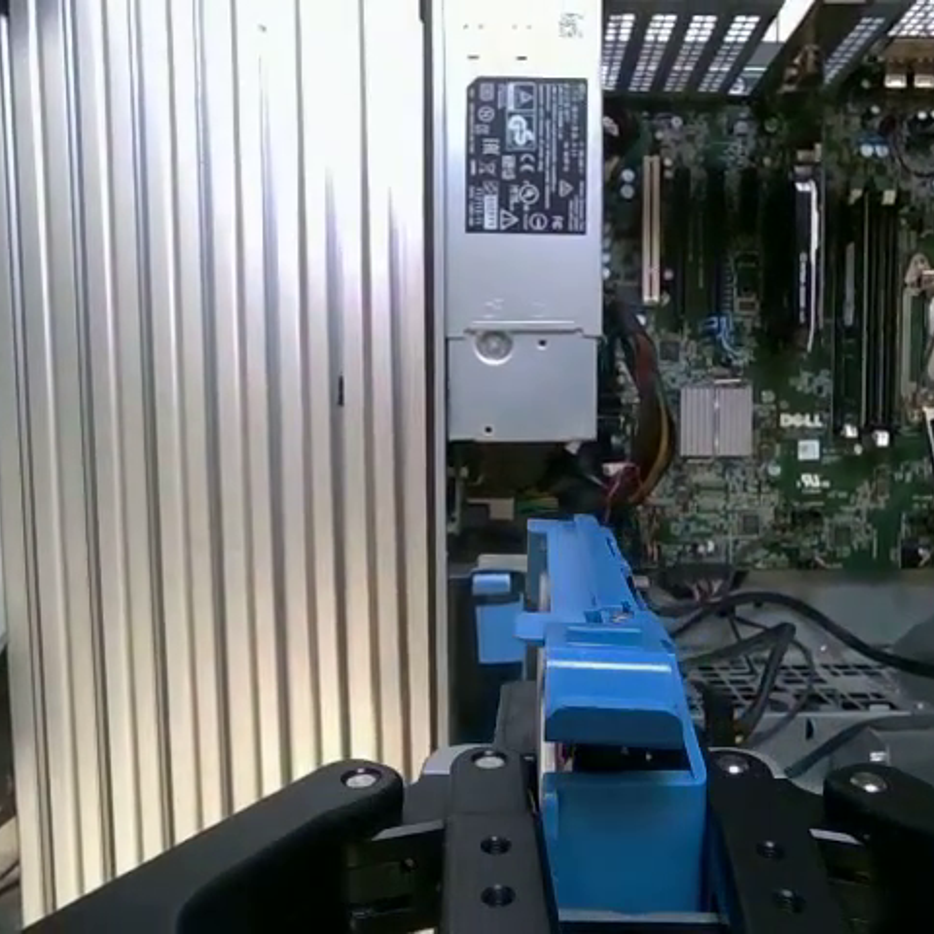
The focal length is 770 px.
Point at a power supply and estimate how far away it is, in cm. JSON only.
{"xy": [522, 236], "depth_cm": 32.6}
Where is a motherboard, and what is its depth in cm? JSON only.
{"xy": [837, 312], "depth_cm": 47.5}
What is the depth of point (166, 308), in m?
0.505
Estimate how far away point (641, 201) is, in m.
0.467
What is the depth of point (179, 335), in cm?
50.9
